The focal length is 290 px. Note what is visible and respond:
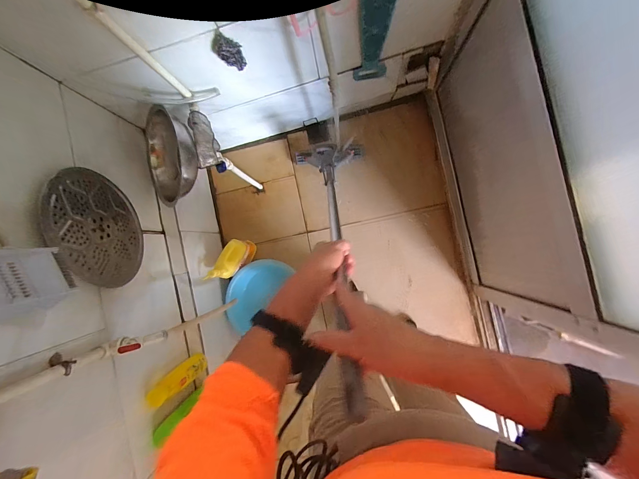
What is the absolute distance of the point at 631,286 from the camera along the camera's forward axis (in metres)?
0.50

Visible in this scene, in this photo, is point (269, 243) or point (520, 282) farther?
point (269, 243)

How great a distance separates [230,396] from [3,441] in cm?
46.6

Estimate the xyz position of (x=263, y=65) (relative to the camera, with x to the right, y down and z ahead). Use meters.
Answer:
(-0.171, -0.526, 0.872)

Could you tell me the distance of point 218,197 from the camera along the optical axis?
1265 millimetres

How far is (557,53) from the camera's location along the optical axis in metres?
0.54

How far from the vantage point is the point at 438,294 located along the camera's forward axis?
3.705 ft

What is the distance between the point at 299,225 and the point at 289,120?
0.42 meters

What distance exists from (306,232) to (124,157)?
2.211 feet

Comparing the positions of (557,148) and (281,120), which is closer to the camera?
(557,148)

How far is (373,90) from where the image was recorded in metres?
1.12

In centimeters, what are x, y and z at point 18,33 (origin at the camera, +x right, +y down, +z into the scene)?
(-63.4, -43.5, 60.8)

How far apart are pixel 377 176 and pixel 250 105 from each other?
1.756ft

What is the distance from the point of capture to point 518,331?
1.18 meters

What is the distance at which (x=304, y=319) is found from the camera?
36.5cm

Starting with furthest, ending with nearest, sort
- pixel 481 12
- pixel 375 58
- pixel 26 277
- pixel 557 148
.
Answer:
pixel 375 58 → pixel 481 12 → pixel 557 148 → pixel 26 277

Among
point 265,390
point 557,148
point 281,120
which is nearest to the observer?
point 265,390

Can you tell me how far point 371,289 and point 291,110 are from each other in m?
0.77

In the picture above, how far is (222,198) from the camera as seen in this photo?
1268 mm

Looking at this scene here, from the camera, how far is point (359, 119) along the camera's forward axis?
1187 mm

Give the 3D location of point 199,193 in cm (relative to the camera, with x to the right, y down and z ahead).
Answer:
(-46.9, -17.8, 112.5)

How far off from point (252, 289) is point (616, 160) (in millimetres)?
1103

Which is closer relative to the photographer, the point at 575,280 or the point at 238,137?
the point at 575,280
